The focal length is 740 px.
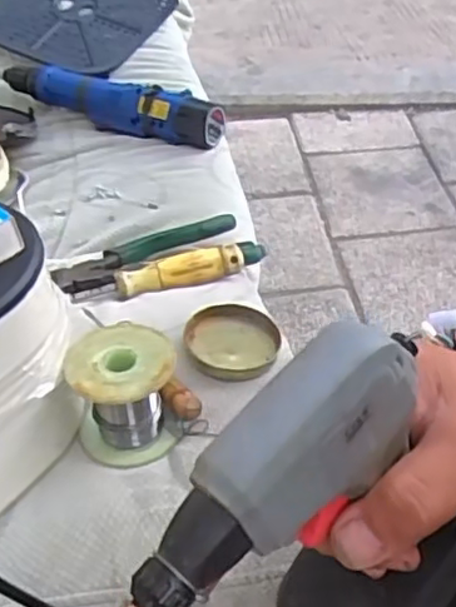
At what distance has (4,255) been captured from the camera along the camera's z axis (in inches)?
15.72

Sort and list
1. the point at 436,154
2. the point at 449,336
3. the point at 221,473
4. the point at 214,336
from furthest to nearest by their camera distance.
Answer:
the point at 436,154 → the point at 449,336 → the point at 214,336 → the point at 221,473

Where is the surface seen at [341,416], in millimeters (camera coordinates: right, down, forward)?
(37, 37, 241)

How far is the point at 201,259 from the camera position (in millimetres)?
586

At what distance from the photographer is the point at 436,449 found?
276 mm

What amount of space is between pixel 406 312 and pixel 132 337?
0.761 m

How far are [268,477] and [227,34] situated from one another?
1.585 m

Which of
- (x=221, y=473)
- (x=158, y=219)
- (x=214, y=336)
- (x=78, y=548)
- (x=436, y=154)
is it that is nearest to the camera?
(x=221, y=473)

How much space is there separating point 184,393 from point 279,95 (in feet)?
3.757

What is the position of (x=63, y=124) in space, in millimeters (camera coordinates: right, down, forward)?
(-182, -198, 834)

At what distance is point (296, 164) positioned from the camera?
1390mm

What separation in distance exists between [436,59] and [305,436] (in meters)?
1.588

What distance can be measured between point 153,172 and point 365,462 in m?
0.538

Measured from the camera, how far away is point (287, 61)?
159.5 centimetres

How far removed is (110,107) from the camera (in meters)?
0.801

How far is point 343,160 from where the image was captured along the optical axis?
4.613 ft

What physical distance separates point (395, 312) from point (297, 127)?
50.1 centimetres

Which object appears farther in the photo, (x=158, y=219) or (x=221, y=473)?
(x=158, y=219)

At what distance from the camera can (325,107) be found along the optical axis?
1.510 m

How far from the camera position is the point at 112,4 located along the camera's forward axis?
0.942 metres

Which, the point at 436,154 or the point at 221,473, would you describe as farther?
the point at 436,154

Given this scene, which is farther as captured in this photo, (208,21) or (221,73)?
(208,21)

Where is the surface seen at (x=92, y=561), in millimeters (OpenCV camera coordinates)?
(-77, 147, 421)
